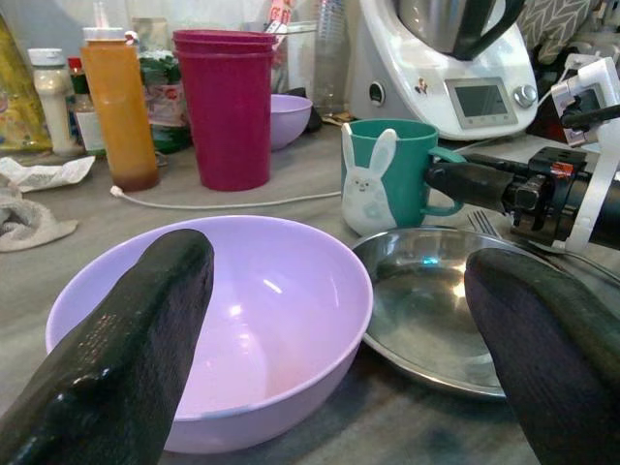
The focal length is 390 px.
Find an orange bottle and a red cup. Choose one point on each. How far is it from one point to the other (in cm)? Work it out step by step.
Orange bottle: at (110, 60), depth ≈ 38.8 cm
Red cup: at (227, 86), depth ≈ 39.8 cm
Gap across the image ≈ 11.6 cm
Depth gap = 39.8 − 38.8 = 1.0 cm
Straight-line distance = √(gap across the image² + depth gap²) = √(11.6² + 1.0²) = 11.6 cm
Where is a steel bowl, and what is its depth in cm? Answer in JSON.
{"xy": [422, 328], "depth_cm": 25.6}
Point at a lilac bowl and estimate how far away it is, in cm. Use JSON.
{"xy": [289, 312], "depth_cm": 23.9}
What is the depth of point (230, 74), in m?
0.39
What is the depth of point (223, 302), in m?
0.24
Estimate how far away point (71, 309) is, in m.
0.18
